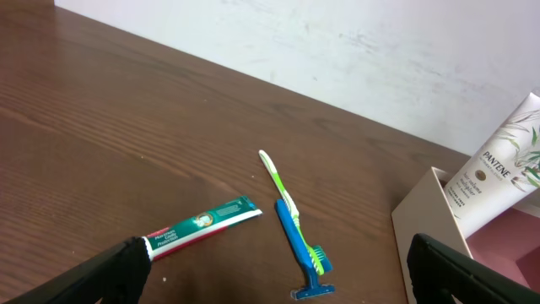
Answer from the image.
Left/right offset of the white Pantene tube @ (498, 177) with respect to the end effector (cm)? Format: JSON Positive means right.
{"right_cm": 20.7}
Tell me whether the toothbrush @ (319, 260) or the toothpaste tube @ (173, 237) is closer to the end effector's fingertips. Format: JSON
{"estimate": "toothpaste tube"}
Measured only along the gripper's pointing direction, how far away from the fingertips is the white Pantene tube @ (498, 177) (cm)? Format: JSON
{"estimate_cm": 14.3}
